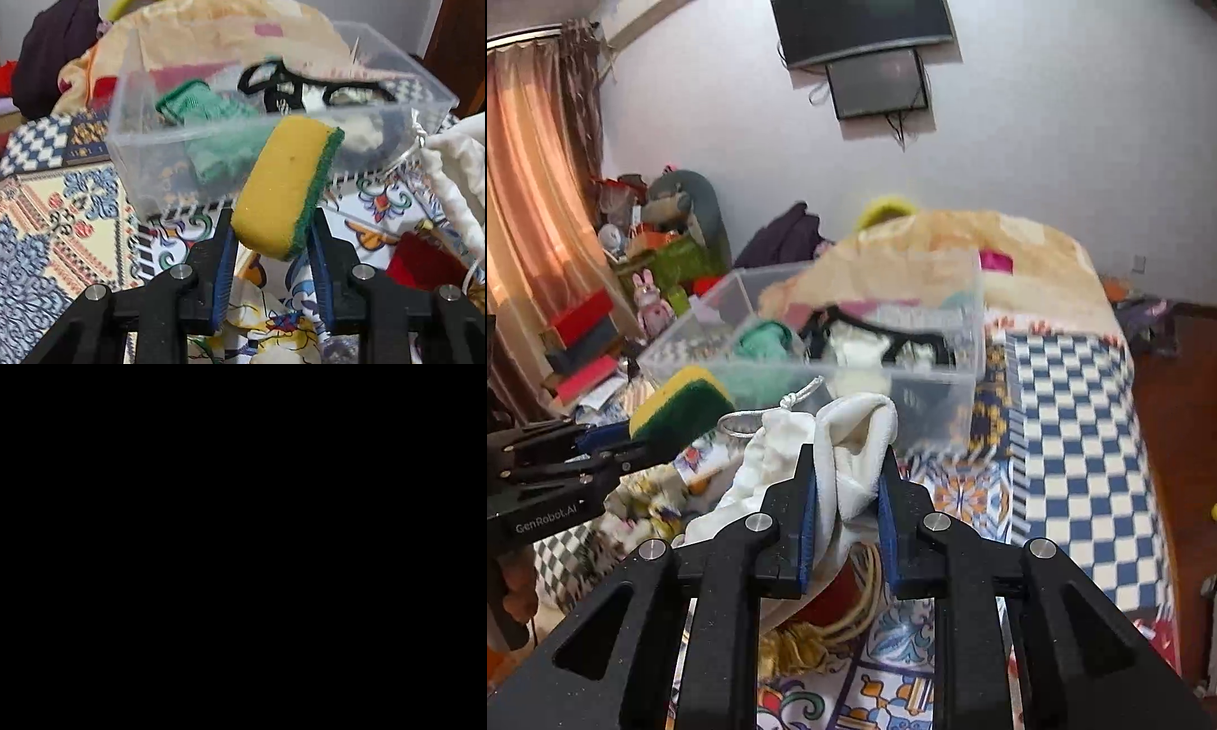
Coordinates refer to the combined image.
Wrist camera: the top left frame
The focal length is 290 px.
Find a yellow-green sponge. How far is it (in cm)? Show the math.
Position in the image: (287, 184)
Edge pixels: (250, 173), (320, 198)
Size in pixels = sqrt((320 - 250)^2 + (198 - 173)^2) = 74 px
Real size ≈ 3.0 cm
Depth = focal length * real size / size in pixels = 290 * 3.0 / 74 = 11.8 cm
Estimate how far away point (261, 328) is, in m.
0.12
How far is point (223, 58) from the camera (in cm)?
28.7
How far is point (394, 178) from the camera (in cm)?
23.8
